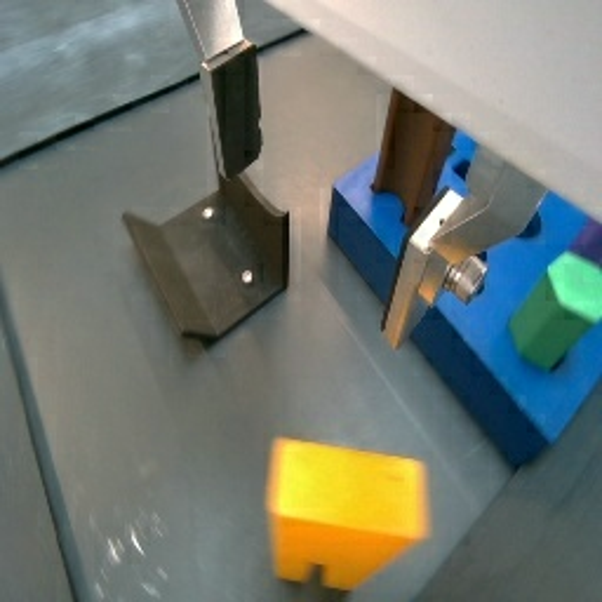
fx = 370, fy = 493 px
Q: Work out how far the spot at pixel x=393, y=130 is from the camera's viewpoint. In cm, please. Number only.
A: 29.9
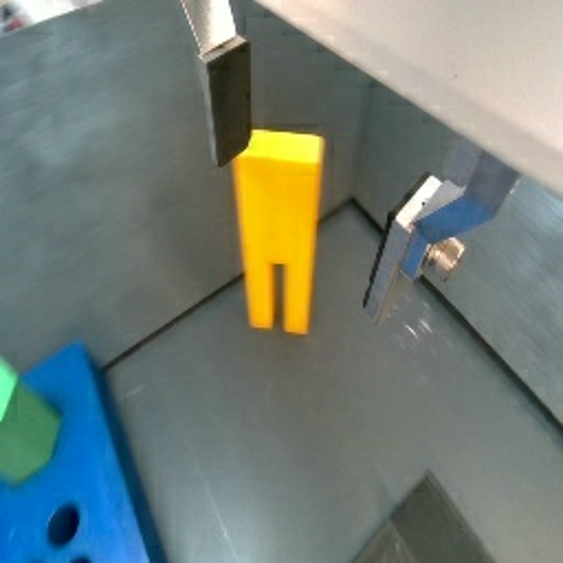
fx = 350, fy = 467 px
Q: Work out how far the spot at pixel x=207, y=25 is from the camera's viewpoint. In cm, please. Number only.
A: 13.4
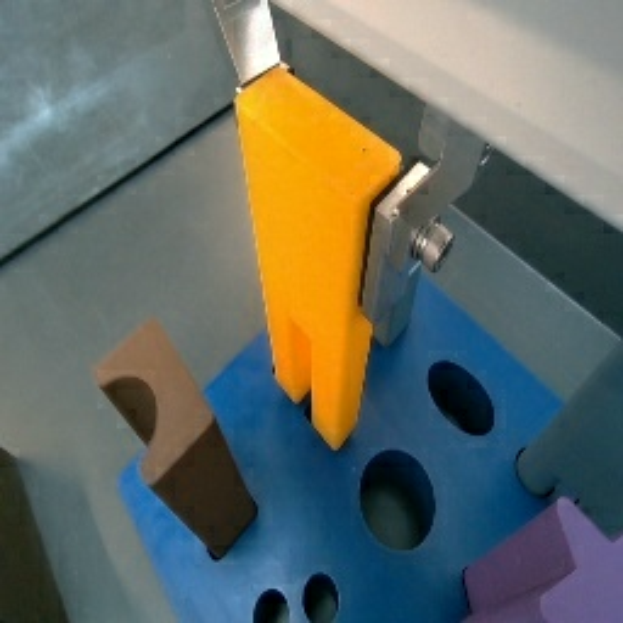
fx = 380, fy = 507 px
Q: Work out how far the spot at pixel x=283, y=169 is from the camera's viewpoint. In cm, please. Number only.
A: 12.2
